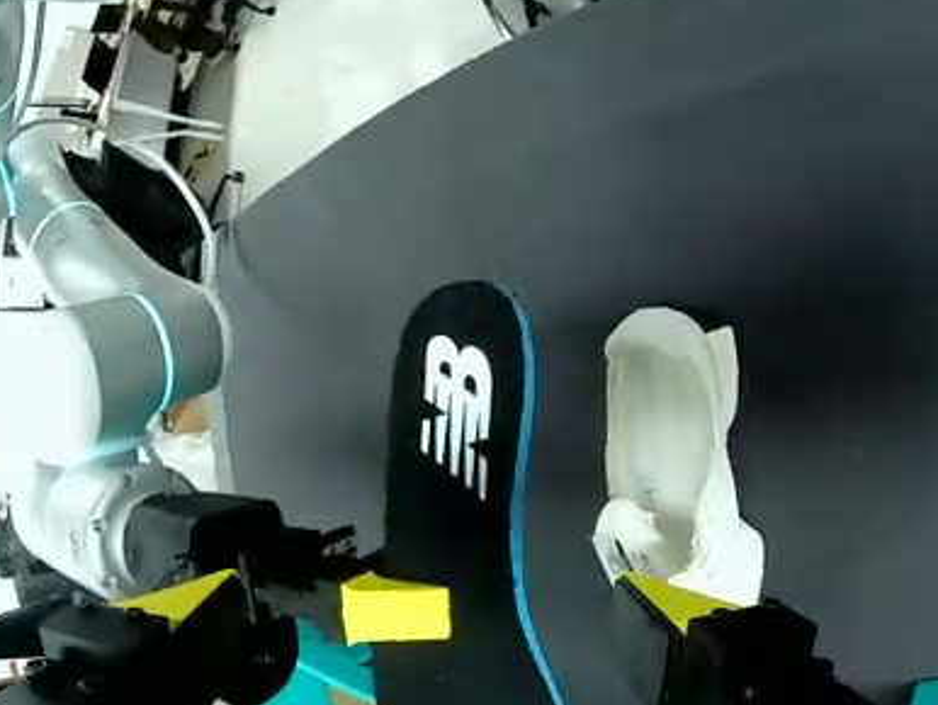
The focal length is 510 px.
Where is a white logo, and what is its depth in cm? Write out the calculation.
Location: (460, 385)
Endpoints: (453, 476), (460, 349)
Apparent size = sqrt((460 - 453)^2 + (476 - 349)^2) = 127 px
Actual size ≈ 4.6 cm
Depth = focal length * actual size / apparent size = 510 * 4.6 / 127 = 18.5 cm
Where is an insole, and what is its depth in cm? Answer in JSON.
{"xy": [470, 703], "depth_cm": 17.7}
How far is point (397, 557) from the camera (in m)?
0.197
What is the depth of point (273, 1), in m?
2.365
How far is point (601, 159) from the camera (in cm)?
40.9
